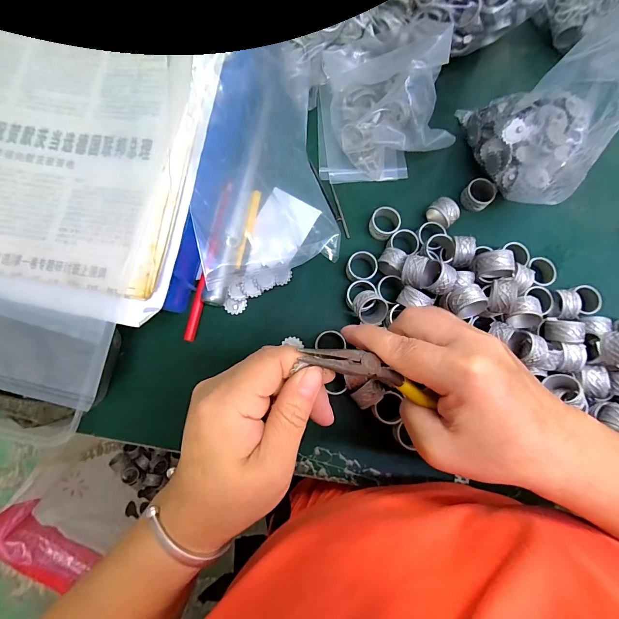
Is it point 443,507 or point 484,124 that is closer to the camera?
point 443,507

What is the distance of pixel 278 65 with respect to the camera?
1.070ft

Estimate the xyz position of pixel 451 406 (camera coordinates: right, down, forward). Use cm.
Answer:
(7.3, 5.0, 17.3)

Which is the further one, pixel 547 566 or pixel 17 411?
pixel 17 411

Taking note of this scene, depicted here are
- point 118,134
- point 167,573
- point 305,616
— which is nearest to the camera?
point 305,616

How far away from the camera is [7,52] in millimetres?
248

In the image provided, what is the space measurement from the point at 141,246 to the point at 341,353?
5.96 inches

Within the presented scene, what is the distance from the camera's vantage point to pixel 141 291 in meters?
0.219

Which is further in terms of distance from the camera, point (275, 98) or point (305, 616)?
point (275, 98)

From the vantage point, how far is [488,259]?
0.898ft

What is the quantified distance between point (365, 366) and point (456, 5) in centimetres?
33.7

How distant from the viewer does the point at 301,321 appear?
1.026 feet

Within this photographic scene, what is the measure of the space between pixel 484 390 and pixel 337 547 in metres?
0.112

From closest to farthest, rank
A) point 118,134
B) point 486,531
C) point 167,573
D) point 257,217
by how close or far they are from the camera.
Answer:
1. point 167,573
2. point 486,531
3. point 118,134
4. point 257,217

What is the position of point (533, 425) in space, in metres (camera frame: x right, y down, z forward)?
(0.112, 0.058, 0.168)

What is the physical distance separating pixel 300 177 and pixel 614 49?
351 millimetres

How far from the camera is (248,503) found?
0.158 m

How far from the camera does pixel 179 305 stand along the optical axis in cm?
30.5

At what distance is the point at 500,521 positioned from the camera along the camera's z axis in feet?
0.635

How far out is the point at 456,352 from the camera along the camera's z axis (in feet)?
0.570

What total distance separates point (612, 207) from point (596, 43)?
17.3 cm

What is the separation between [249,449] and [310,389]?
0.043m

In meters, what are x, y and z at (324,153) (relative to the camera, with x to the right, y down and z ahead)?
(0.016, -0.161, 0.345)
